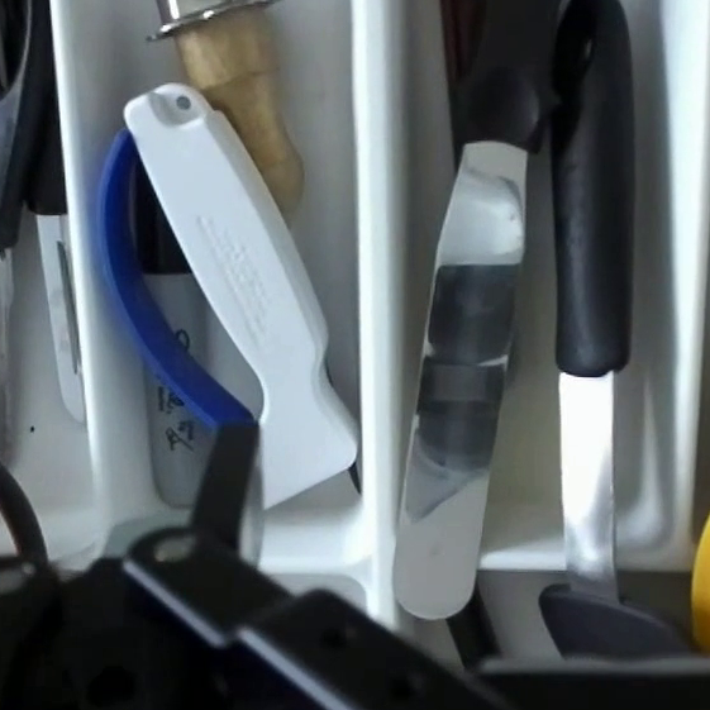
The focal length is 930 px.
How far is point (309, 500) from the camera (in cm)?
33.2
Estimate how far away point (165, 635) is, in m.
0.110
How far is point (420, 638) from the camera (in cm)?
34.0
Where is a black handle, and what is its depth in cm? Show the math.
Pixel: (592, 124)
Opposite edges: (553, 180), (633, 180)
Apparent size = 633 - 553 = 80 px
Real size ~ 2.4 cm
Depth = focal length * real size / apparent size = 930 * 2.4 / 80 = 27.9 cm
